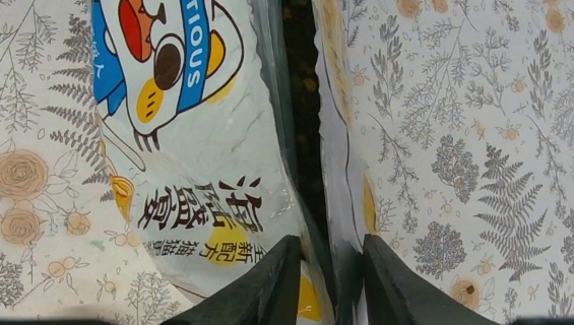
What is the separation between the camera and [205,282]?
0.657 feet

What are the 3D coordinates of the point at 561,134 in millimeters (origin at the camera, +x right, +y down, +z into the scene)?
(331, -35, 499)

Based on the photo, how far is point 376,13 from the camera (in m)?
0.457

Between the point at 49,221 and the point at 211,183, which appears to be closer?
the point at 211,183

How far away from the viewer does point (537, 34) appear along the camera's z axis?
0.506 m

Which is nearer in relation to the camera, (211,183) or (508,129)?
(211,183)

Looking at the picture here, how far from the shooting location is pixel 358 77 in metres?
0.443

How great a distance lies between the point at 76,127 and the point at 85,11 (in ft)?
0.323

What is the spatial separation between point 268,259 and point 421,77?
393mm

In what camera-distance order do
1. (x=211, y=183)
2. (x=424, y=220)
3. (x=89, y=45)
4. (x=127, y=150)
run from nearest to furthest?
(x=211, y=183)
(x=127, y=150)
(x=89, y=45)
(x=424, y=220)

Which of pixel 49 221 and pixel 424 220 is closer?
pixel 49 221

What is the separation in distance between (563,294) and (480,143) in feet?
0.681

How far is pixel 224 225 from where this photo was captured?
0.204 meters

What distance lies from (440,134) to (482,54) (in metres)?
0.111

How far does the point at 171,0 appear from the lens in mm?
215

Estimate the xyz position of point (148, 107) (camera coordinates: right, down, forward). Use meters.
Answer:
(-0.067, -0.027, 0.228)

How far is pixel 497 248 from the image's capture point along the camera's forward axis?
461mm

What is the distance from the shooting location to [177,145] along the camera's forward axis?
211 mm

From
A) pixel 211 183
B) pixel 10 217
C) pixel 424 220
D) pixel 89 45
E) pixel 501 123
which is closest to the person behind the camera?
pixel 211 183

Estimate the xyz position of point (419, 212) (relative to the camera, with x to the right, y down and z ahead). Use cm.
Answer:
(13.8, 5.2, 44.4)

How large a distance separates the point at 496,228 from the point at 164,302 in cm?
35.0

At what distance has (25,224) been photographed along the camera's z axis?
14.36 inches

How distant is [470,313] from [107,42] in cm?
23.5
